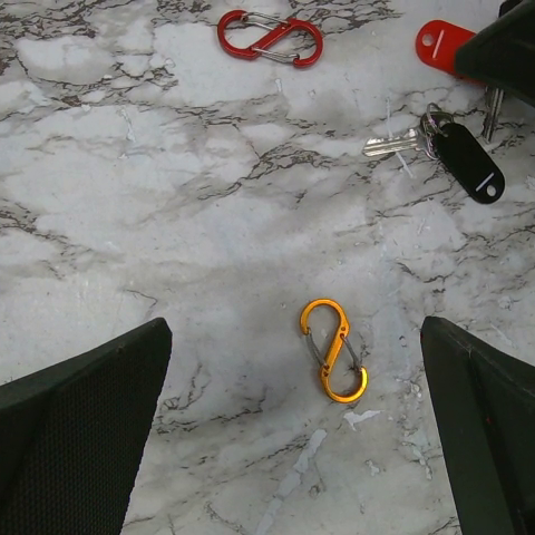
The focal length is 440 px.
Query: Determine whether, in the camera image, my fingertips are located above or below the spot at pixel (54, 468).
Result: Above
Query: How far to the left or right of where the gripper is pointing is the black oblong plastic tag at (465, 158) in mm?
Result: Right: 86 mm
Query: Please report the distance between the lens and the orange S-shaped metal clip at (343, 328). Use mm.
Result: Around 209 mm
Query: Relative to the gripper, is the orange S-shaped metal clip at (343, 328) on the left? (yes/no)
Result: No
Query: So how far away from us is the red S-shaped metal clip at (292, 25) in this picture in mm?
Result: Around 211 mm
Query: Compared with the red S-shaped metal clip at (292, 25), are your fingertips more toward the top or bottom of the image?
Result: Bottom
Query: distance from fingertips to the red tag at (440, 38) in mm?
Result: Around 178 mm
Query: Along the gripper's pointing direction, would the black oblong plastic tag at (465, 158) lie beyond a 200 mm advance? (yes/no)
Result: No
